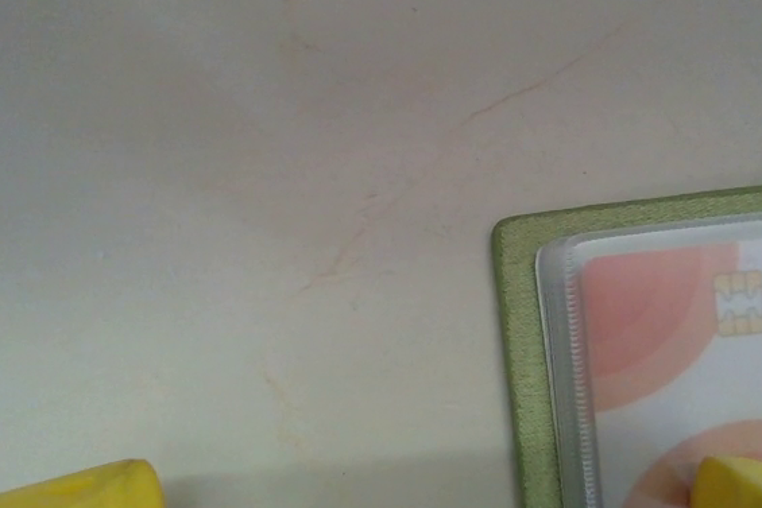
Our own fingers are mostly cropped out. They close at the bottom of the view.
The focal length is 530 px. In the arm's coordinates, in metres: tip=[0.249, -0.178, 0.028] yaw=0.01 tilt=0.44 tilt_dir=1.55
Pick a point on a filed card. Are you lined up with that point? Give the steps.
Filed card: pixel (658, 324)
Spot straight below the gripper: (423, 461)
Error right in the image ≈ 0.041 m
Error up in the image ≈ 0.028 m
Image right, in the arm's axes = (cos(yaw), sin(yaw)) = (cos(0.01), sin(0.01)) = (1.000, 0.010)
Image up, in the arm's axes = (-sin(yaw), cos(yaw)) = (-0.010, 1.000)
Move = error right × image right + error up × image up = 0.041 × (1.000, 0.010) + 0.028 × (-0.010, 1.000) = (0.041, 0.028) m
Target = tip + move = (0.249, -0.178) + (0.041, 0.028) = (0.290, -0.150) m
Length of the move = √(0.041² + 0.028²) = 0.050 m
Lined up (within 0.02 m)? 0.050 ≥ 0.02, so no
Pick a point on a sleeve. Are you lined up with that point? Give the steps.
Sleeve: pixel (577, 411)
Spot straight below the gripper: (423, 461)
Error right in the image ≈ 0.027 m
Error up in the image ≈ 0.012 m
Image right, in the arm's axes = (cos(yaw), sin(yaw)) = (cos(0.01), sin(0.01)) = (1.000, 0.010)
Image up, in the arm's axes = (-sin(yaw), cos(yaw)) = (-0.010, 1.000)
Move = error right × image right + error up × image up = 0.027 × (1.000, 0.010) + 0.012 × (-0.010, 1.000) = (0.027, 0.012) m
Target = tip + move = (0.249, -0.178) + (0.027, 0.012) = (0.276, -0.166) m
Length of the move = √(0.027² + 0.012²) = 0.030 m
Lined up (within 0.02 m)? 0.030 ≥ 0.02, so no
